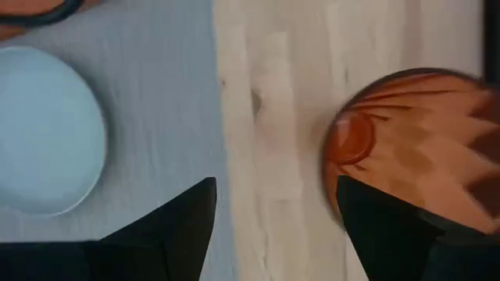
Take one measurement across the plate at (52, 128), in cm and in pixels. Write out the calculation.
Physical span ~ 19.4 cm
Edges: (53, 56), (53, 215)
Apparent span = 215 - 56 = 159 px
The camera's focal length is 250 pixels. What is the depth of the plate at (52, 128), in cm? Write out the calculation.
Distance from the camera = focal length * physical span / apparent span = 250 * 19.4 / 159 = 30.5 cm
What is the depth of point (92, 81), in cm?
30.0
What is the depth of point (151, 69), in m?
0.29
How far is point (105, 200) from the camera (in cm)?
31.4
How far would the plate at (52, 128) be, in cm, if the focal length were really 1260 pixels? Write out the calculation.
Distance from the camera = focal length * physical span / apparent span = 1260 * 19.4 / 159 = 153.7 cm
